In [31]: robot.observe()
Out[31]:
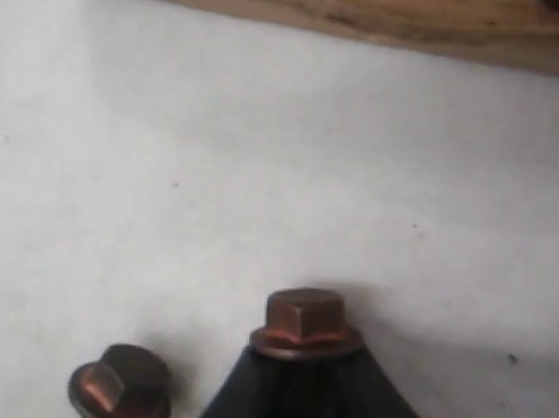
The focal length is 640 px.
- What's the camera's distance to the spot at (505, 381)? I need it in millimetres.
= 114
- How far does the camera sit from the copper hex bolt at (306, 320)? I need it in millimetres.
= 107
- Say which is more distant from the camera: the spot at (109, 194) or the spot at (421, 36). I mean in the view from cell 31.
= spot at (109, 194)
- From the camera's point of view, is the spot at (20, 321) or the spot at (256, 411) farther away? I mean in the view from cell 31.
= spot at (20, 321)
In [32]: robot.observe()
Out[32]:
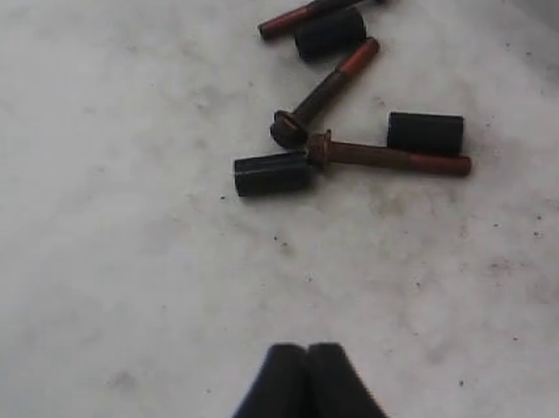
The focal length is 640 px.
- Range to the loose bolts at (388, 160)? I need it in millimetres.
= 293
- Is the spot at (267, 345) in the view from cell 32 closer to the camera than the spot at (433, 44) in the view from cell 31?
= no
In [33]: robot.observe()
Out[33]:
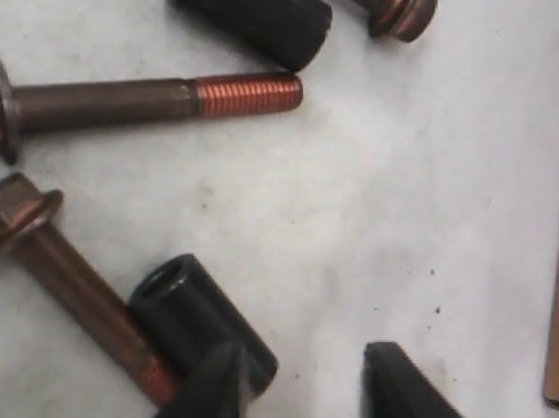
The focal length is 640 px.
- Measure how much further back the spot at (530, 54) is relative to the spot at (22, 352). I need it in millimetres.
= 57
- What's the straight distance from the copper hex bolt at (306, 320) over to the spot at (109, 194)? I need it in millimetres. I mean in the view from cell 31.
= 56
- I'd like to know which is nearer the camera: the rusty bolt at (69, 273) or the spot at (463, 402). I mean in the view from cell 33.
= rusty bolt at (69, 273)
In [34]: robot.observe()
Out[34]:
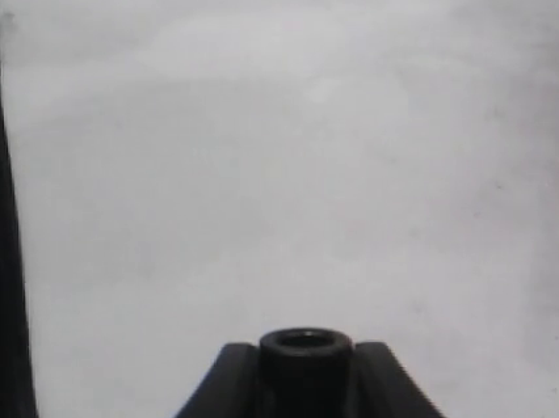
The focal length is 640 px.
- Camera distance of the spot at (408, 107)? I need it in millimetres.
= 271
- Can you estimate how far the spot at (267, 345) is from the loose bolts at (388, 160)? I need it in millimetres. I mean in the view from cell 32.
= 100
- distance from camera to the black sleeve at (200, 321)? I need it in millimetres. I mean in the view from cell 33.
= 138
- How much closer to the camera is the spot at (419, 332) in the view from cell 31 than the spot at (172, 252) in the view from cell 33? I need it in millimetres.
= 33
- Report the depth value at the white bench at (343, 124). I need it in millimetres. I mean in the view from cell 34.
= 268
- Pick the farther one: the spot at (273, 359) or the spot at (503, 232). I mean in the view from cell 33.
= spot at (503, 232)
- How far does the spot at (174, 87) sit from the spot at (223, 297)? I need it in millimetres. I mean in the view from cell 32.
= 119
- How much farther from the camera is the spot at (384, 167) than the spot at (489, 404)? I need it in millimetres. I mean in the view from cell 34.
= 54
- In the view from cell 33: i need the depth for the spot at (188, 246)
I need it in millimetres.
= 153
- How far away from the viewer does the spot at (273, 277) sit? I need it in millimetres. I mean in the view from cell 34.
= 229
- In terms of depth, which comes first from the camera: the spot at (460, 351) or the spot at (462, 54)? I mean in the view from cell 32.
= spot at (460, 351)
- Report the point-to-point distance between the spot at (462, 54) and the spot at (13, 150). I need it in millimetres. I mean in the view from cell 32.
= 232
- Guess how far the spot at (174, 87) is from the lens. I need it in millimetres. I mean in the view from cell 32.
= 337
